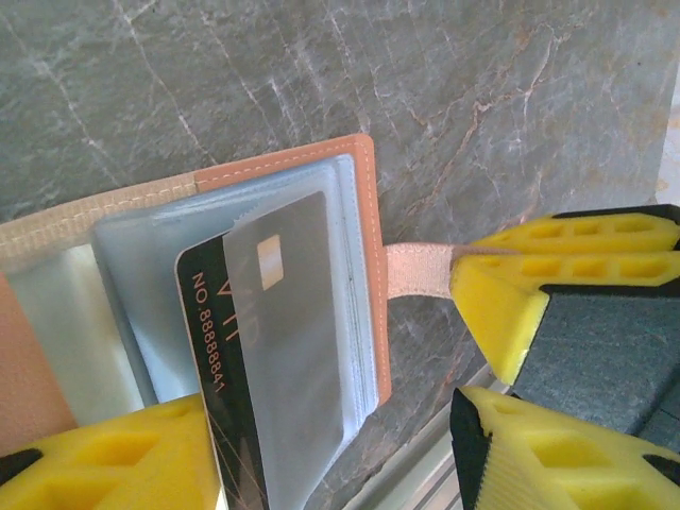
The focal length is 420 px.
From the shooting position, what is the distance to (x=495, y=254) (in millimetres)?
137

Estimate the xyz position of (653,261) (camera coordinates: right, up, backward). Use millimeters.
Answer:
(84, -2, -110)

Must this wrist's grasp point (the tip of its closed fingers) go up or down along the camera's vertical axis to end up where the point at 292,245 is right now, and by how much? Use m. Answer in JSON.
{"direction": "up", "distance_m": 0.037}

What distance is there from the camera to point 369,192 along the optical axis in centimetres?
13.5

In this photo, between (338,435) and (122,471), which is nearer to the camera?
(122,471)

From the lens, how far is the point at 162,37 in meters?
0.088

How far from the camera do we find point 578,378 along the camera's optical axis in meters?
0.112

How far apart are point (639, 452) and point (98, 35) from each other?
0.118 m

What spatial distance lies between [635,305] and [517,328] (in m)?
0.028

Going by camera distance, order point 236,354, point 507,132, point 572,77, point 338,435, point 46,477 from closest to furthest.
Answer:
point 46,477
point 236,354
point 338,435
point 507,132
point 572,77

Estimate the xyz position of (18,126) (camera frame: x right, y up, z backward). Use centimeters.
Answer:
(-5.7, 2.3, -7.5)

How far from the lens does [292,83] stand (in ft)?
0.368

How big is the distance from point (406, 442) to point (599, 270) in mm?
124

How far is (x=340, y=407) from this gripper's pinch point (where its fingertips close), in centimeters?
4.3

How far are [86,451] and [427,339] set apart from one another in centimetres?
14.7

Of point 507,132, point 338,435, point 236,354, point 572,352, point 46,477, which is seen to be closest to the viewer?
point 46,477

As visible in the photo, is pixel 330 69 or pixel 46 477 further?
pixel 330 69

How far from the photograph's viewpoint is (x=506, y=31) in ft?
0.592

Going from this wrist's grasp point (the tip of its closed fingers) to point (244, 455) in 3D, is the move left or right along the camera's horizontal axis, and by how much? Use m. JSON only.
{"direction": "left", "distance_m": 0.022}

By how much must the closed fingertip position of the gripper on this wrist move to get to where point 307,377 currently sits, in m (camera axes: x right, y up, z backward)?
(-0.009, 0.001, -0.022)

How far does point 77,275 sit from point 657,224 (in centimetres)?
15.8

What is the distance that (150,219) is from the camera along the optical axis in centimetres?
8.7

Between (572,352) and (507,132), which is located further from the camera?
(507,132)

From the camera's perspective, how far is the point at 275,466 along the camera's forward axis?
0.108 meters

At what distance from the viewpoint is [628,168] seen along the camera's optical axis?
0.364 m

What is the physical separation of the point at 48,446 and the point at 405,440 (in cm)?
16.0

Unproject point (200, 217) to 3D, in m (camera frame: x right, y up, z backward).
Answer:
(-0.029, 0.008, -0.090)
